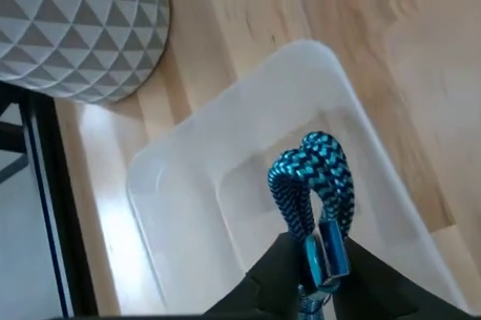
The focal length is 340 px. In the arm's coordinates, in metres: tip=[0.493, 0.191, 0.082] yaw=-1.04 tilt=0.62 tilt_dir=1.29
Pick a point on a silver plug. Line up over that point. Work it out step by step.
Silver plug: at (327, 252)
Where the gripper would land: (379, 238)
Gap right in the image ≈ 0.010 m, ignoring height (the point only appears left of the landing spot because of the viewpoint)
Gap up in the image ≈ 0.002 m
Image right, in the arm's axes = (cos(yaw), sin(yaw)) = (cos(-1.04), sin(-1.04)) = (0.506, -0.862)
Image up, in the arm's axes = (-sin(yaw), cos(yaw)) = (0.862, 0.506)
Move = gap right × image right + gap up × image up = 0.010 × (0.506, -0.862) + 0.002 × (0.862, 0.506) = (0.007, -0.008) m
Goal = tip + move = (0.493, 0.191) + (0.007, -0.008) = (0.500, 0.183) m
Distance to move = √(0.007² + (-0.008)²) = 0.011 m
Already lined up (within 0.02 m)? 0.011 < 0.02, so yes
